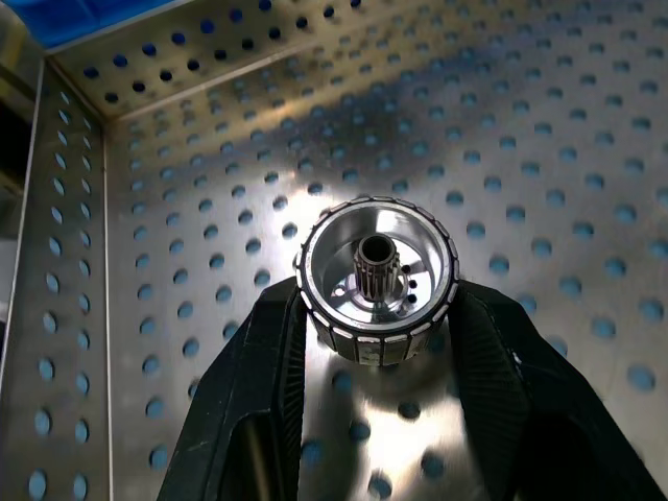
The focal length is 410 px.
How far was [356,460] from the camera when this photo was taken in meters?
0.10

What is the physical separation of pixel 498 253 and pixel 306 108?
10.6 cm

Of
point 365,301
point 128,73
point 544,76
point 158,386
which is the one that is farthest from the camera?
point 128,73

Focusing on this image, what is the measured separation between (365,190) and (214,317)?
70 mm

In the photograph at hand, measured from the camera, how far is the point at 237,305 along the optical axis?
137mm

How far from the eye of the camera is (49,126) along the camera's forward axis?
0.543 feet

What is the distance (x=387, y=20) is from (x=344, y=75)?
0.146ft

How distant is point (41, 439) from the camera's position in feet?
0.35

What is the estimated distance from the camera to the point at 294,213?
0.15 m

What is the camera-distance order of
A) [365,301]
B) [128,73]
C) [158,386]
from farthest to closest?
[128,73] → [158,386] → [365,301]

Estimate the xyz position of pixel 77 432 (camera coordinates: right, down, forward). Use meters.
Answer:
(-0.071, 0.051, 0.115)

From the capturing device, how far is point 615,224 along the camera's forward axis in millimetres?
126

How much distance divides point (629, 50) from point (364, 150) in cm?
11.5

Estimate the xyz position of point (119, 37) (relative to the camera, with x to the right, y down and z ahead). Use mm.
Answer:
(-96, -99, 183)

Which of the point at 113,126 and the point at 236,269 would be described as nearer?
the point at 236,269

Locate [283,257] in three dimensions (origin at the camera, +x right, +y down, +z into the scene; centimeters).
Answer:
(-1.6, 0.1, 14.5)

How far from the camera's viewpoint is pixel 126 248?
0.16 metres

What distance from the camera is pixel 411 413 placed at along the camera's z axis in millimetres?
108

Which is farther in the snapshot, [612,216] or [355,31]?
[355,31]

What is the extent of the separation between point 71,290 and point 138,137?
0.296 feet

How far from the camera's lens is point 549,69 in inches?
6.54

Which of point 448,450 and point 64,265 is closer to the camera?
point 448,450
